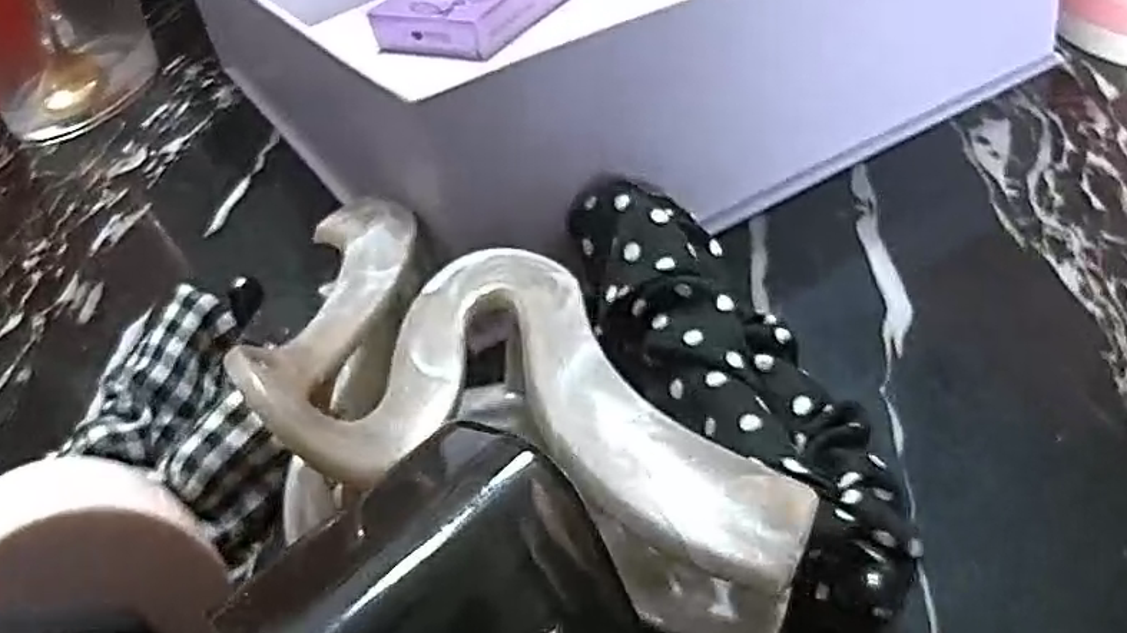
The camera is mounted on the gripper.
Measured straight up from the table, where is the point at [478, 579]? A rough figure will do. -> around 38 millimeters
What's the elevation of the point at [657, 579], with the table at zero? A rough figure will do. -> around 23 millimeters
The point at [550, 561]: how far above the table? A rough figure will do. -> around 34 millimeters
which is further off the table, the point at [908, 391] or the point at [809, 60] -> the point at [809, 60]
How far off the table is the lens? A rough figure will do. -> around 123 millimeters
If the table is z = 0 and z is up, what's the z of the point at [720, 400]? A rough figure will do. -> around 26 millimeters
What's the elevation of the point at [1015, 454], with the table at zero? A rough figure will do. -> around 0 millimeters
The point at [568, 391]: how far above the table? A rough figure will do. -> around 36 millimeters
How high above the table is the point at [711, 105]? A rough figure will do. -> around 33 millimeters
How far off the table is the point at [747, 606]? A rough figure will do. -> around 22 millimeters
